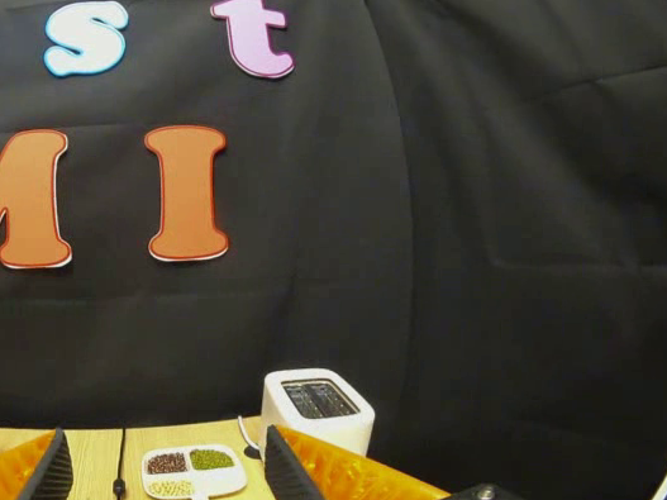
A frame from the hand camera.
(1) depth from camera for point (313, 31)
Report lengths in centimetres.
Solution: 96.0 cm
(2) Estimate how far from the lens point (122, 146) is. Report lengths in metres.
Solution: 0.724 m
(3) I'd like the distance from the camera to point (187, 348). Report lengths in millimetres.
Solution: 787 mm
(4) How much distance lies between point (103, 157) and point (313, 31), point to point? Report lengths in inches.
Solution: 26.7 in
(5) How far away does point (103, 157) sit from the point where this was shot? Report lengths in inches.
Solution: 27.7 in
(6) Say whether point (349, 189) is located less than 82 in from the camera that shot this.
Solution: yep
